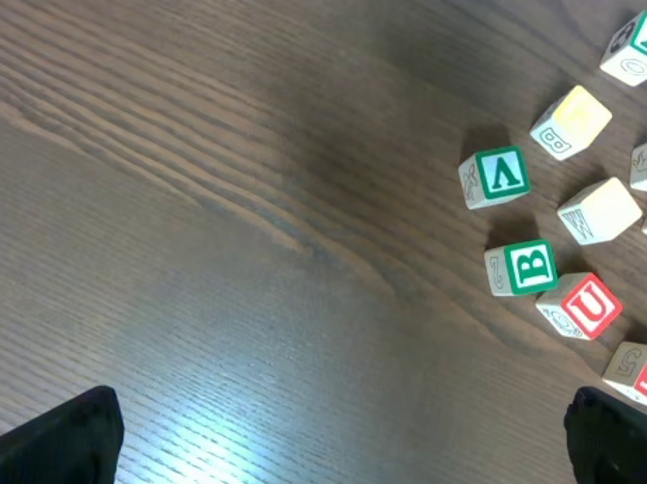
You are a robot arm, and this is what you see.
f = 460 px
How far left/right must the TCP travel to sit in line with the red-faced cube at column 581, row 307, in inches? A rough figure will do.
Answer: 6 inches to the right
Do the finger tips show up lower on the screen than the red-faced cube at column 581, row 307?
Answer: yes
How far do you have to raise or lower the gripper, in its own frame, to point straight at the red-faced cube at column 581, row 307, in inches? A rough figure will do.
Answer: 3 inches down
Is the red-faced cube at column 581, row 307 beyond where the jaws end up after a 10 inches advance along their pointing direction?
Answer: no
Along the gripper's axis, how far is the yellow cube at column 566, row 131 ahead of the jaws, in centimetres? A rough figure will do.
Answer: 22 centimetres
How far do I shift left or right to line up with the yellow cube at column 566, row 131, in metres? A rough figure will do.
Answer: 0.14 metres to the right
